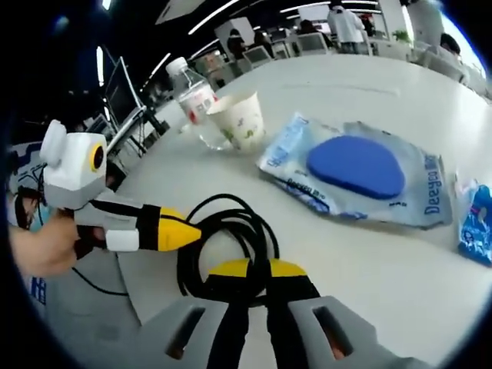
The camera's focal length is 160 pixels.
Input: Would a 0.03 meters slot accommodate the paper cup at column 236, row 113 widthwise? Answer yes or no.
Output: No.
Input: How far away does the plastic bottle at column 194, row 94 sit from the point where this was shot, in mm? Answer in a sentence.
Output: From where the picture was taken, the plastic bottle at column 194, row 94 is about 198 millimeters away.
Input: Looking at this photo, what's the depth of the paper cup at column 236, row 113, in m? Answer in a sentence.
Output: The z-distance from the camera to the paper cup at column 236, row 113 is 0.180 meters.
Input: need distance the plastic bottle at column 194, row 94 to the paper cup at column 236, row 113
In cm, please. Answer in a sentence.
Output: Going straight from the plastic bottle at column 194, row 94 to the paper cup at column 236, row 113 covers 8.4 centimeters.
